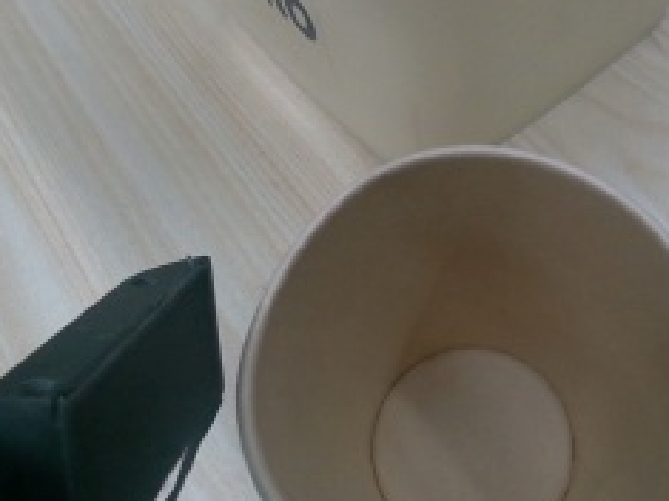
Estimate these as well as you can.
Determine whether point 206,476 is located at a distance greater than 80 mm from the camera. Yes
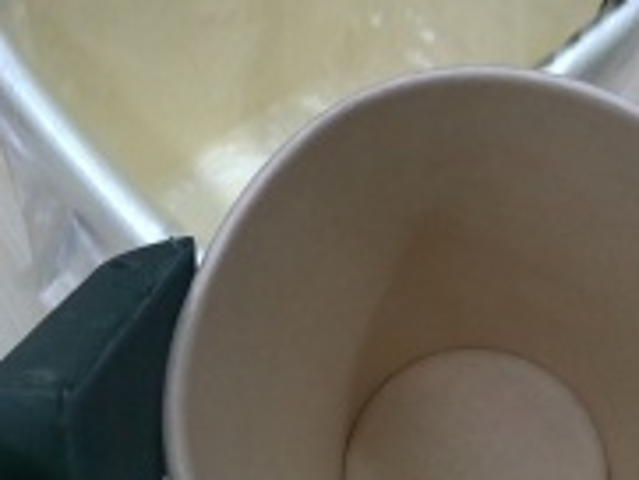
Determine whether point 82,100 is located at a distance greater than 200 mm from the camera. Yes
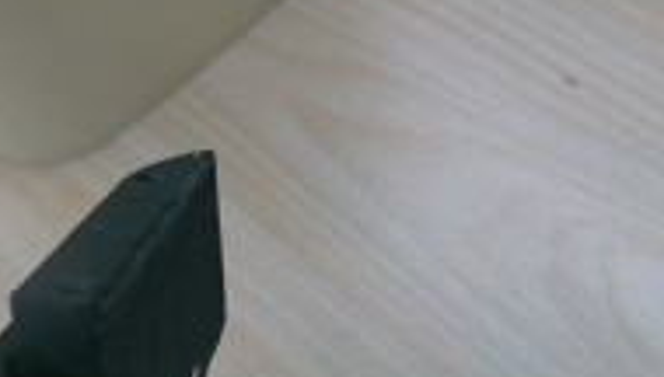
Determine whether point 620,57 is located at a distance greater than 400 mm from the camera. No
